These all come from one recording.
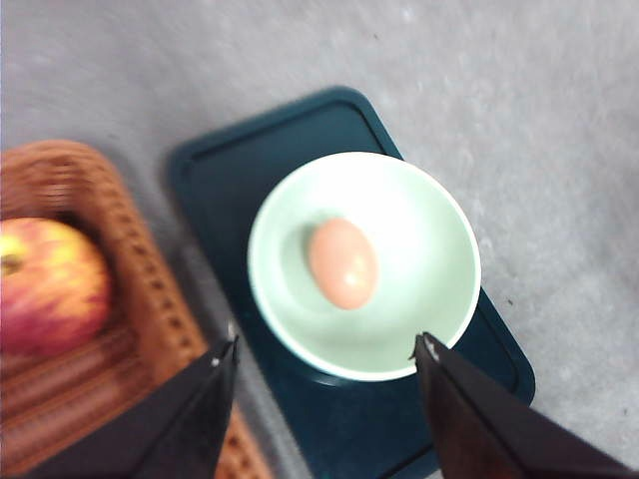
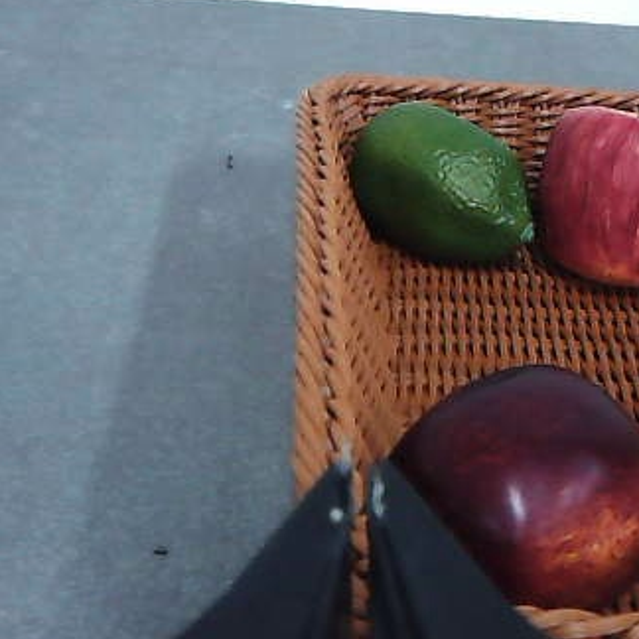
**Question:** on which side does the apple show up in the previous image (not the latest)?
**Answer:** left

